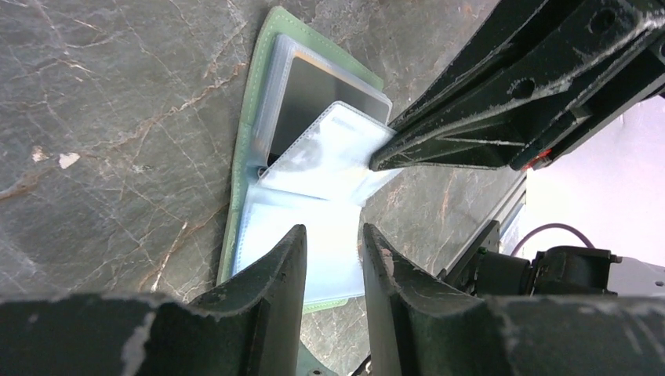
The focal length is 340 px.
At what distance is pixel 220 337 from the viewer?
46mm

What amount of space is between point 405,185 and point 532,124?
0.134 m

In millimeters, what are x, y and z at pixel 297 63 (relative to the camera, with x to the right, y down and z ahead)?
(-21, -66, 179)

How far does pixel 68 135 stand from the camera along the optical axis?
11.3 cm

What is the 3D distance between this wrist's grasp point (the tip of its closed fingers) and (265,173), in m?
0.045

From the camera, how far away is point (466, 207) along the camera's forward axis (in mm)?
416

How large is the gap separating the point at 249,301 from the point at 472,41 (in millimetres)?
150

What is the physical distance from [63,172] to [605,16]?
196 millimetres

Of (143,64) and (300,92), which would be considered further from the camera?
(300,92)

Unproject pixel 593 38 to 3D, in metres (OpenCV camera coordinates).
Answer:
(0.092, -0.054, 0.121)

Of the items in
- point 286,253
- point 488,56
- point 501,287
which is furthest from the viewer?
point 501,287

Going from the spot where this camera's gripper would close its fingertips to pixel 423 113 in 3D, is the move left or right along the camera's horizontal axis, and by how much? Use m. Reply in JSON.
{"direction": "right", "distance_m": 0.045}

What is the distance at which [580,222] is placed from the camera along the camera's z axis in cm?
62.3

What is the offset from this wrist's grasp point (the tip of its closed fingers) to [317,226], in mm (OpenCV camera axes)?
(-10, 4, 55)

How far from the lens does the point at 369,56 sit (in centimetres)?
23.5

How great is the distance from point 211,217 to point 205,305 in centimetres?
9.7

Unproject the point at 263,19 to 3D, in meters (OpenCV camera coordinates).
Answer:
(-0.037, -0.083, 0.166)

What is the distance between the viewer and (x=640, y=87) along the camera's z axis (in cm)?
13.6

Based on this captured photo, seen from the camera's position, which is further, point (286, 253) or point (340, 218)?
point (340, 218)

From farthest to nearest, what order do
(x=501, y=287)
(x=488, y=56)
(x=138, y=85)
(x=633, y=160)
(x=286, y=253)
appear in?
(x=633, y=160) → (x=501, y=287) → (x=488, y=56) → (x=138, y=85) → (x=286, y=253)

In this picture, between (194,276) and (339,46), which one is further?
(339,46)

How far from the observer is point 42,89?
0.351 feet

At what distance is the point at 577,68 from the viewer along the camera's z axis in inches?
4.98

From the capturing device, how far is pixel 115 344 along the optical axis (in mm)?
31

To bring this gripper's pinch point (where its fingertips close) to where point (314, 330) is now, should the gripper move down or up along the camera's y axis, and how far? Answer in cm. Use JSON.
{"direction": "down", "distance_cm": 7.5}

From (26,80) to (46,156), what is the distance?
0.024 meters

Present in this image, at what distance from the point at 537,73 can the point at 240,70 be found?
0.130 meters
